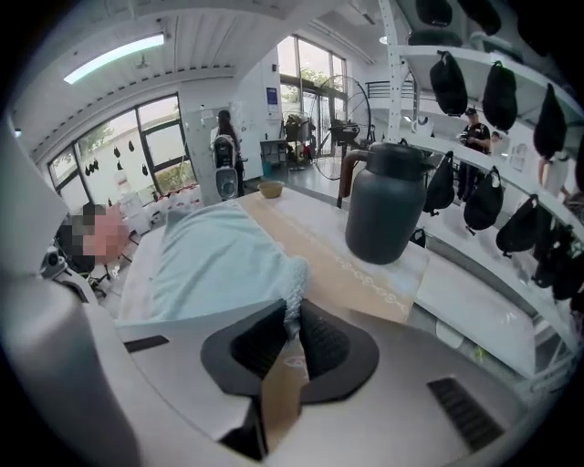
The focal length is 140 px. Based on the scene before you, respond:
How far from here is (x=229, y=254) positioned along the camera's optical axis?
0.32 m

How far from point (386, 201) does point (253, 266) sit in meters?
0.28

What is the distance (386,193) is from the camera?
7.38 inches

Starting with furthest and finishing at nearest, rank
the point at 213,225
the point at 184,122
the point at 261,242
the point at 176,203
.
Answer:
the point at 176,203, the point at 184,122, the point at 213,225, the point at 261,242

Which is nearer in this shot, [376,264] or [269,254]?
[376,264]

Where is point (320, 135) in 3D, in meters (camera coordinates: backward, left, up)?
(-4.142, -0.897, 3.338)

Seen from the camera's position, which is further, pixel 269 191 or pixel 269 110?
pixel 269 110

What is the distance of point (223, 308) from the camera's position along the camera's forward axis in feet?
0.67

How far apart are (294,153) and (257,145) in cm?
114.1

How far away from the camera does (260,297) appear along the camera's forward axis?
8.80 inches

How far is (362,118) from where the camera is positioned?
13.290 ft

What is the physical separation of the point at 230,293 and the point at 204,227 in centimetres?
28.1

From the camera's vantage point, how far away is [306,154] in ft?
12.31

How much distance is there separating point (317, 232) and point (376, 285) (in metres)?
0.20

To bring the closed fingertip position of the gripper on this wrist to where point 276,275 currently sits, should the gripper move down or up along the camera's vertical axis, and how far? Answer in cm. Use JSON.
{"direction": "down", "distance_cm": 3.4}

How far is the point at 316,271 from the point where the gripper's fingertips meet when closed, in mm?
168

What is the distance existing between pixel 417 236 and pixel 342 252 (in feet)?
1.87

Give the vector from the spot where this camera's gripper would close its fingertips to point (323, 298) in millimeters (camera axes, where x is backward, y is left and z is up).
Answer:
(-110, -55, -60)

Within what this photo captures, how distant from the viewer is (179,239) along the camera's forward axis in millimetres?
370

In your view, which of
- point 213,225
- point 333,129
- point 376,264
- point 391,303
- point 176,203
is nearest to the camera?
point 391,303

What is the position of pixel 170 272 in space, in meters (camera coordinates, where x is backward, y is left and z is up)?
(-0.266, 0.311, -0.101)

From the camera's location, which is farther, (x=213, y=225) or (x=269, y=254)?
(x=213, y=225)

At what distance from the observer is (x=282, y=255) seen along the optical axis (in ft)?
1.00

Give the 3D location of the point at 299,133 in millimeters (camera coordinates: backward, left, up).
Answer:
(-3044, -126, 2488)

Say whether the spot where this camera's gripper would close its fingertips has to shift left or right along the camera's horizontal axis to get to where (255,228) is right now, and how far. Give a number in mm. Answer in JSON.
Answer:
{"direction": "left", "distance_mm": 110}

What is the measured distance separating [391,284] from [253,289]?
0.26 m

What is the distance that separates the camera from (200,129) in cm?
187.9
